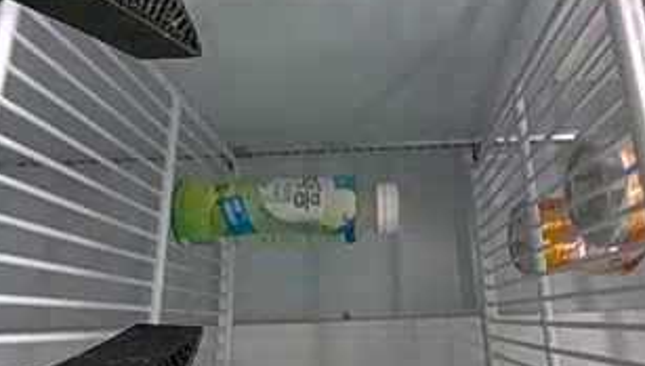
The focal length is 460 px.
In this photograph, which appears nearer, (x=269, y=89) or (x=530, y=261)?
(x=530, y=261)

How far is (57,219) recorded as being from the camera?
0.549m

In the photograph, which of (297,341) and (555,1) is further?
(297,341)

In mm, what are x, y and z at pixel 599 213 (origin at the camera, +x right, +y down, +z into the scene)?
(148, 16, 229)

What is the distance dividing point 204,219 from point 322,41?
0.526ft

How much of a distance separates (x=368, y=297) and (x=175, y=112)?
0.284m

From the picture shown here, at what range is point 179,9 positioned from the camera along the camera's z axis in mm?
174

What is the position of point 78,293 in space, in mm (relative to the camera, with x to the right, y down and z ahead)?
(-257, 118, 510)

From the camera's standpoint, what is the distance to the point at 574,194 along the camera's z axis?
0.258 metres

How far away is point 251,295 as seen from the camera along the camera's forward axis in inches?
20.75

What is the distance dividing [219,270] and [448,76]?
0.320 m

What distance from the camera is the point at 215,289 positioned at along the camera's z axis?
51.6cm

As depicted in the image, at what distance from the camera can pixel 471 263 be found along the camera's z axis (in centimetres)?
50.9

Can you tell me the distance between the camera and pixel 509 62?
35.1cm

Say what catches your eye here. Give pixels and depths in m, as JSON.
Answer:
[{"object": "bottle", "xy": [278, 211], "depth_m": 0.351}]

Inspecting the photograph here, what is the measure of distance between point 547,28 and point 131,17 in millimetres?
250

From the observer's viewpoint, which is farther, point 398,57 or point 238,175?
point 238,175

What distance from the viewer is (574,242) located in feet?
1.073
